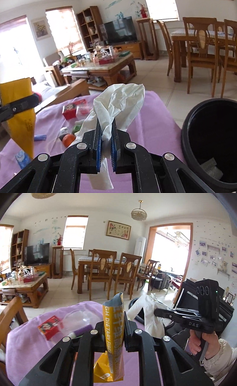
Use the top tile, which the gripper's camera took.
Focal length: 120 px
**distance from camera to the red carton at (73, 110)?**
37.9 cm

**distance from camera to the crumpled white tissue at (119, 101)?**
12.3 cm

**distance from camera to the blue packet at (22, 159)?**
23.6 cm

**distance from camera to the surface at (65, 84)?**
272.5 cm

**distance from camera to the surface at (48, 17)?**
272.9 cm

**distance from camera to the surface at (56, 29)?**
304.1 cm

